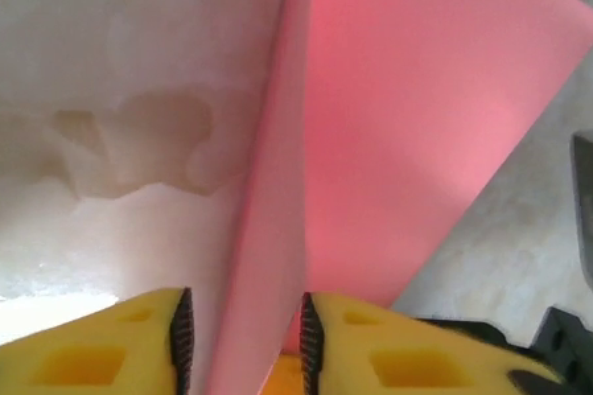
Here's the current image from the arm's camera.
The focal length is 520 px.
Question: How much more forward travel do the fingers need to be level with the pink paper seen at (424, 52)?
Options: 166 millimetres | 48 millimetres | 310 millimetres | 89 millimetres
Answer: 89 millimetres

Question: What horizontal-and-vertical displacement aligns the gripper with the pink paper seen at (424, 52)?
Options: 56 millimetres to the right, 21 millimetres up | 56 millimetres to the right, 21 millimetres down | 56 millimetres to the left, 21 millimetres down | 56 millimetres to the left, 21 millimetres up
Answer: 56 millimetres to the right, 21 millimetres up

